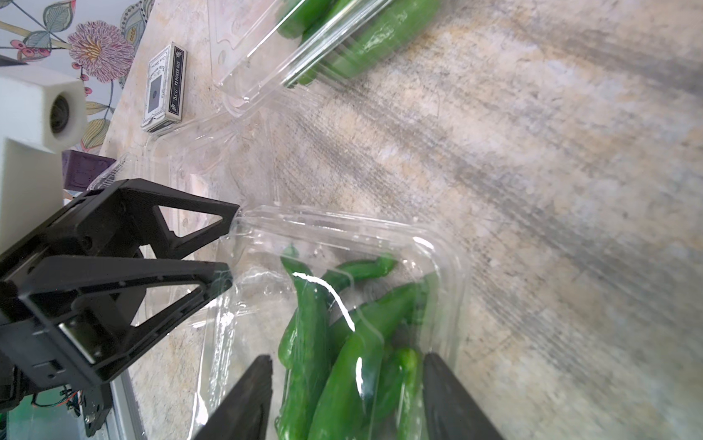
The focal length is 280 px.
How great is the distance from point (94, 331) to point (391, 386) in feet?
0.466

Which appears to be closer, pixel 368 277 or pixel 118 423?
pixel 368 277

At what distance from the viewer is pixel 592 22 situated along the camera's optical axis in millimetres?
131

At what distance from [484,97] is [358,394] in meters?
0.151

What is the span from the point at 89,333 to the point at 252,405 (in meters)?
0.109

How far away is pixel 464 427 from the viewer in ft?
0.219

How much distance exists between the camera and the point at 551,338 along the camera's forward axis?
0.128 metres

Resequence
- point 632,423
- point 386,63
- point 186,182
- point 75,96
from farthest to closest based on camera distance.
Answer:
point 186,182 → point 386,63 → point 75,96 → point 632,423

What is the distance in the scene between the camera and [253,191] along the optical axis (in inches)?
9.58

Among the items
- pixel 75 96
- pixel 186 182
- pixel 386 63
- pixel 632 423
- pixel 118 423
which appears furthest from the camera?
pixel 118 423

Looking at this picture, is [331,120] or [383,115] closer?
[383,115]

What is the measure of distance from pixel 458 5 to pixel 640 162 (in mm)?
120

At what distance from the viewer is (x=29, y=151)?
0.129 metres

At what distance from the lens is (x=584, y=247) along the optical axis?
0.125 meters

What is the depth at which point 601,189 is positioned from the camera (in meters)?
0.123

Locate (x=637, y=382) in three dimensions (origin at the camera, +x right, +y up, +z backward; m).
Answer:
(0.112, -0.059, -0.113)

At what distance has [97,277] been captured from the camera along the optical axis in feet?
0.424

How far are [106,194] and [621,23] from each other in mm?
287

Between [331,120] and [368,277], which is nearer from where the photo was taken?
[368,277]

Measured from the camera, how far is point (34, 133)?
0.117 metres

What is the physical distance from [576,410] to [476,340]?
4.3 centimetres

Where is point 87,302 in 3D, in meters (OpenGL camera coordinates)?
(-0.125, -0.036, -0.129)

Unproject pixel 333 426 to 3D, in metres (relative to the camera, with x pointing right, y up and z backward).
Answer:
(-0.008, -0.077, -0.114)
